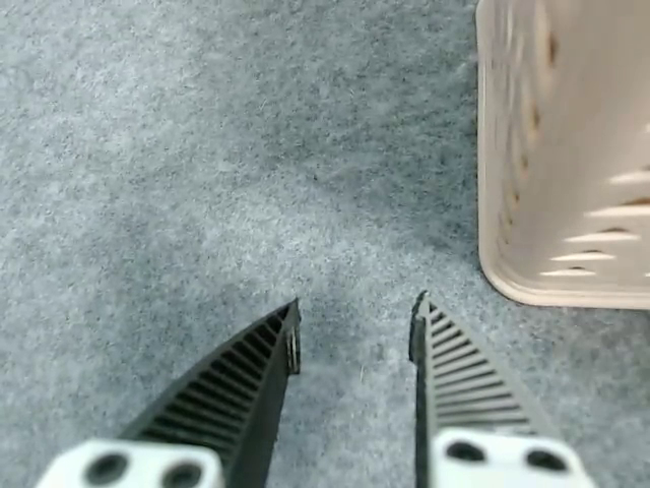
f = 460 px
What's the depth to the spot at (x=304, y=132)? In cm, please.

19.8 cm

In the actual world, the spot at (x=81, y=243) is how far from the spot at (x=627, y=192)? In cm, please.

21.0 cm

Who's closer to the camera, the spot at (x=637, y=221) or the spot at (x=305, y=173)?

the spot at (x=637, y=221)

Distance of the spot at (x=424, y=27) from the lens? In cm, please.

20.0 cm

How far into the scene is the spot at (x=81, y=243), counting from the camera? In cm, please.

21.2 cm

